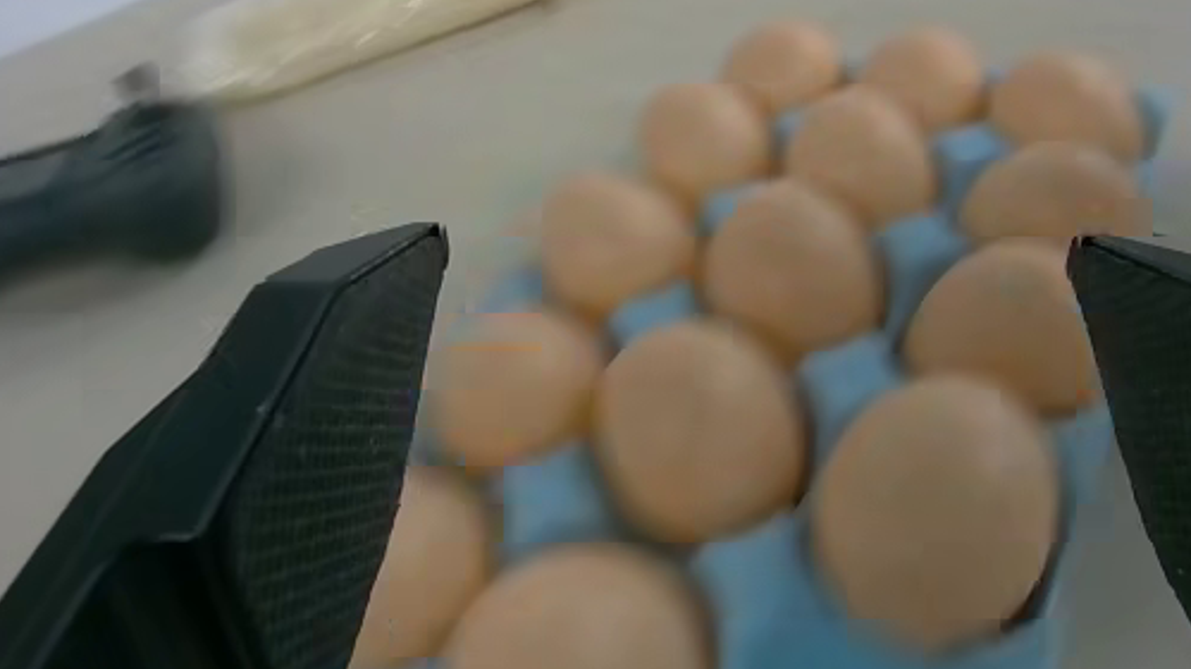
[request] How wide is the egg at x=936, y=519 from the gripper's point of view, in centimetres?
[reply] around 3.9 centimetres
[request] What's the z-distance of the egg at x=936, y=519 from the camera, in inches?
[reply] around 5.9 inches
